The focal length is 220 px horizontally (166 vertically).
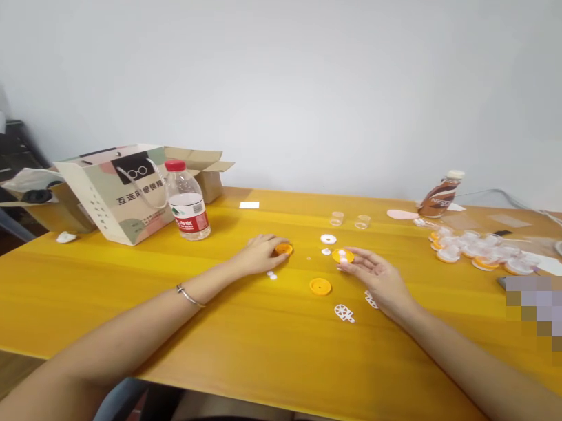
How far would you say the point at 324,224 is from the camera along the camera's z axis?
0.55m

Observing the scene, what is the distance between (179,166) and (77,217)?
30.8 centimetres

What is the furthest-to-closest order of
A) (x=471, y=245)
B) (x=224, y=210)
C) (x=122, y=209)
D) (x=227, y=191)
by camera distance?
(x=227, y=191) > (x=224, y=210) > (x=471, y=245) > (x=122, y=209)

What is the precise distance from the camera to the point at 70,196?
0.43 m

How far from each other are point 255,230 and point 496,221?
63.5 cm

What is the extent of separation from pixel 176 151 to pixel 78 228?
365 millimetres

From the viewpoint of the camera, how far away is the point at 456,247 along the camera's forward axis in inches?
16.75

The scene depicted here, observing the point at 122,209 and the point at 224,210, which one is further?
the point at 224,210

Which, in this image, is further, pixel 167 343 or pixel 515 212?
pixel 515 212

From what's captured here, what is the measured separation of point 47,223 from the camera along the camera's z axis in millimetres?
470

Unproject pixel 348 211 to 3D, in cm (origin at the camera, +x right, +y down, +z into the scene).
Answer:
(18.8, 0.3, 60.9)

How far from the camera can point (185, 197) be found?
1.379 ft

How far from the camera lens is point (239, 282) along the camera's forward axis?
375 mm

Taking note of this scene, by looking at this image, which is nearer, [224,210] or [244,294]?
[244,294]

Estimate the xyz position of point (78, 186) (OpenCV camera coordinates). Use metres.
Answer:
(-0.344, -0.055, 0.360)

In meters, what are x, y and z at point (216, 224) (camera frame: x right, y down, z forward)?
(-0.159, 0.046, 0.535)

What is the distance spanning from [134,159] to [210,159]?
263 millimetres

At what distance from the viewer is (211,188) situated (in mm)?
616

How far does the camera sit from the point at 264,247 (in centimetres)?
37.8

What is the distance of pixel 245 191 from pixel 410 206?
0.51m

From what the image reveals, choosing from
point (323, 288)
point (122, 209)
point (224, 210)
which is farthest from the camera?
point (224, 210)

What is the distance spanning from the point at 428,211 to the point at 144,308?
0.66 m

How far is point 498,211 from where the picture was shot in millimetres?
643
